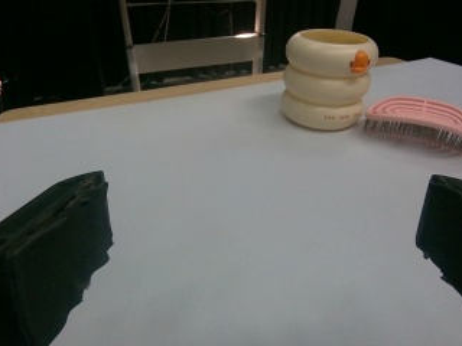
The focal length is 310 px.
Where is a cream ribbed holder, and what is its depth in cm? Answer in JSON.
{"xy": [332, 55], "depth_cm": 32.5}
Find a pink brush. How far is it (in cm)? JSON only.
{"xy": [422, 118], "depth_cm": 33.7}
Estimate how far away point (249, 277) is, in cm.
20.7
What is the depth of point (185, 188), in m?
0.28
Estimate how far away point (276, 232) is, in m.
0.24
